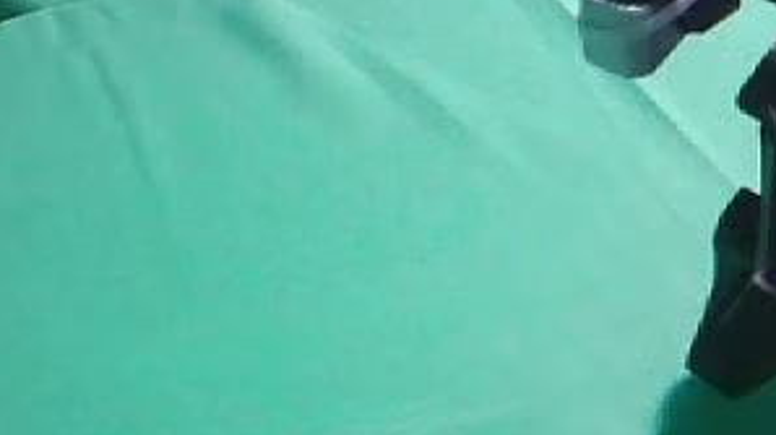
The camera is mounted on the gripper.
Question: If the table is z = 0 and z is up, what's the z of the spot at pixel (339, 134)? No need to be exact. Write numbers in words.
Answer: zero inches

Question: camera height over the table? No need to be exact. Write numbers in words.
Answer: fourteen inches

